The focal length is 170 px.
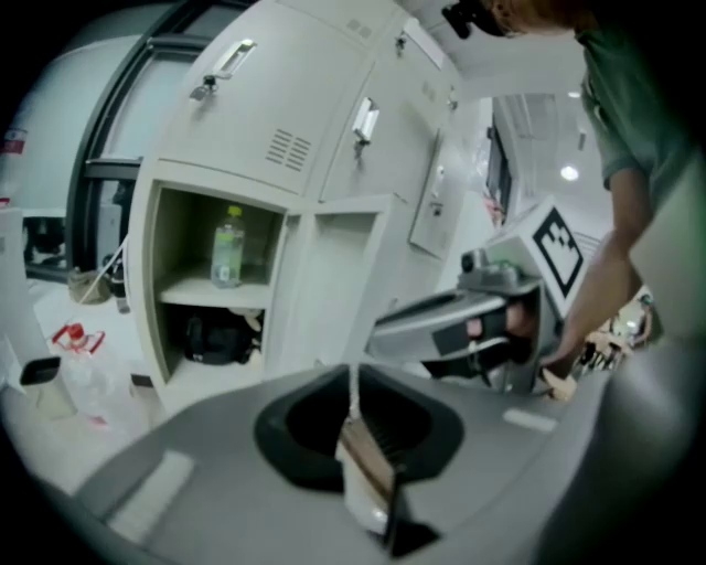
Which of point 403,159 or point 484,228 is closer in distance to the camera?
point 403,159

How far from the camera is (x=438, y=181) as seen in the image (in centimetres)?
44.9

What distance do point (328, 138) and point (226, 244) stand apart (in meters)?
0.306

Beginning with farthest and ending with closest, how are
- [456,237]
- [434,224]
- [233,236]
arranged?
[456,237], [434,224], [233,236]

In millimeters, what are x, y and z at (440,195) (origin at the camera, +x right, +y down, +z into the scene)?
(287, -288, 476)

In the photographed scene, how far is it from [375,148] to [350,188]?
0.389 ft

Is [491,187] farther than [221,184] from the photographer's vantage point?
Yes

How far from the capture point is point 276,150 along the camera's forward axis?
0.725ft

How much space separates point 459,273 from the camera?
621 millimetres

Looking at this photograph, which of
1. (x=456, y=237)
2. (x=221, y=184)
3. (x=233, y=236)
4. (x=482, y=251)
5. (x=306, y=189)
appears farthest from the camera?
(x=456, y=237)

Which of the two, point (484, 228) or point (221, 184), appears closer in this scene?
point (221, 184)

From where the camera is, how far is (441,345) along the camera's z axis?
9.7 cm

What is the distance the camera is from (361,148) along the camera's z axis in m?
0.286

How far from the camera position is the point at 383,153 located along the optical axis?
1.062ft

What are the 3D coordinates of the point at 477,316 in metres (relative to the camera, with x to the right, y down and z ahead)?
(0.080, 0.022, 0.092)

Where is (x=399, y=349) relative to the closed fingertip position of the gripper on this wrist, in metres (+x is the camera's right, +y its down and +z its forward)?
(0.025, -0.006, 0.001)

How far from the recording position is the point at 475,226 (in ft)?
2.061

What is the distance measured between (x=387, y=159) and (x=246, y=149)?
29.9cm

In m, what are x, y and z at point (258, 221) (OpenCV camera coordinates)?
(-0.310, -0.200, 0.479)

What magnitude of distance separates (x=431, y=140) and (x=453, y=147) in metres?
0.155

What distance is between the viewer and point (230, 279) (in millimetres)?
338

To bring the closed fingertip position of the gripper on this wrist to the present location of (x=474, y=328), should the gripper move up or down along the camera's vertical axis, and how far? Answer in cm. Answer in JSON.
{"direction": "up", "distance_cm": 2.3}

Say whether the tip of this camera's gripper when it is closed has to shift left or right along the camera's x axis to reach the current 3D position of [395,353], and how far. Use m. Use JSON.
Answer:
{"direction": "right", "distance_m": 0.022}

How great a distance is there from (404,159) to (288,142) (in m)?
0.289

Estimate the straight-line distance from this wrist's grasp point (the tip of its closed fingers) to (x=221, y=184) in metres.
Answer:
0.311

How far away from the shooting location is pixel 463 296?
0.409 feet

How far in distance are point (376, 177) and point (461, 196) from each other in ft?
1.545
